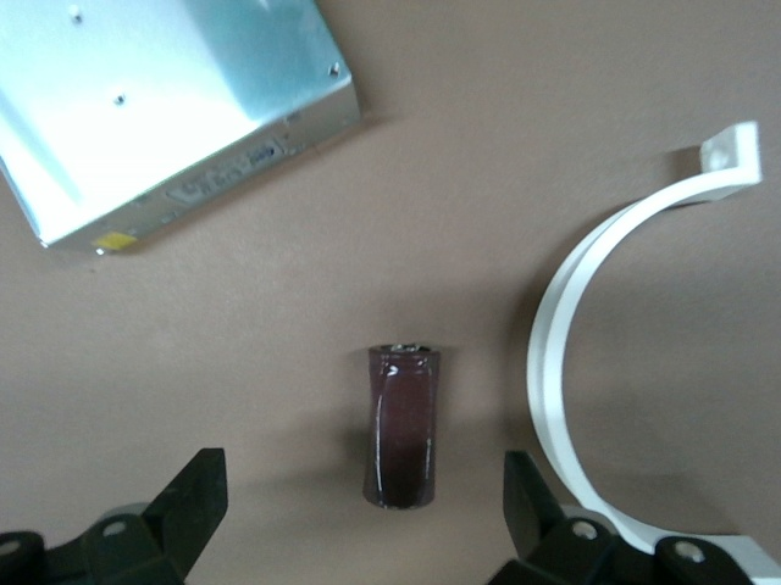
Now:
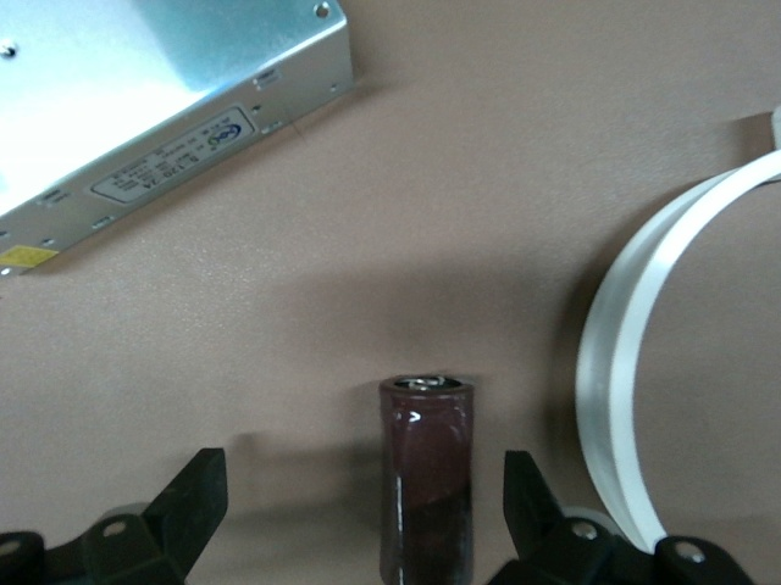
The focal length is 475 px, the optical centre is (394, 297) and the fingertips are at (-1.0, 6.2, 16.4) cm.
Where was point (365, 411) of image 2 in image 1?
[360, 370]
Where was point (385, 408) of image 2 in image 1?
[372, 365]
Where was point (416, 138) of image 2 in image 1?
[409, 159]
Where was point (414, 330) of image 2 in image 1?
[400, 309]
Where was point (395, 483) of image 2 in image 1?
[375, 422]
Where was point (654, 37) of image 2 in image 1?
[605, 82]
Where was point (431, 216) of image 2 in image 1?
[417, 221]
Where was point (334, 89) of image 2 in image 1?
[346, 122]
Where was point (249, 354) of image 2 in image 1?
[273, 322]
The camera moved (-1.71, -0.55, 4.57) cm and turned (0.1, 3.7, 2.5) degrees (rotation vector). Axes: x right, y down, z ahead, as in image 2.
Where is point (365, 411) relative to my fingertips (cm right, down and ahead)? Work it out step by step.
Match in image 1: (360, 370)
Lens distortion: small
With the camera's turn undone = (360, 370) rotated by (-0.1, -3.7, -2.5) degrees = (332, 373)
Shift in y = 373 − 411 = -38 px
Pixels from centre = 373 − 297 = 76 px
Depth = (focal length × move down − pixels from centre × move ahead) / shift = (475 × (-0.55) − 76 × 4.57) / (-38) = (-261.25 − 347.32) / (-38) = -608.57 / (-38) = 16.0 cm
Right of the camera = (x − centre x) × depth / focal length = (365 − 394) × 16.0 / 475 = -1.0 cm
Down from the camera = (y − centre y) × depth / focal length = (411 − 297) × 16.0 / 475 = 3.8 cm
From the fingertips = (right, down, depth) − fingertips = (-1.0, 3.8, 16.0) − (-1.0, 6.2, 16.4) = (0.0, -2.4, -0.4) cm
Between the fingers? no
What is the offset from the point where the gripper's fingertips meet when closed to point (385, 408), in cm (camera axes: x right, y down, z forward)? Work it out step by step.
Match in image 1: (372, 365)
Lens distortion: small
With the camera's turn undone = (372, 365) rotated by (-0.1, -3.7, -2.5) degrees = (344, 368)
Shift in x = 344 − 385 = -41 px
Pixels from centre = 344 − 394 = -50 px
Depth = (focal length × move right − pixels from centre × move ahead) / shift = (475 × (-1.71) − (-50) × 4.57) / (-41) = (-812.25 − (-228.5)) / (-41) = -583.75 / (-41) = 14.2 cm
Right of the camera = (x − centre x) × depth / focal length = (385 − 394) × 14.2 / 475 = -0.3 cm
Down from the camera = (y − centre y) × depth / focal length = (408 − 297) × 14.2 / 475 = 3.3 cm
From the fingertips = (right, down, depth) − fingertips = (-0.3, 3.3, 14.2) − (-1.0, 6.2, 16.4) = (0.7, -2.9, -2.2) cm
Between the fingers? no
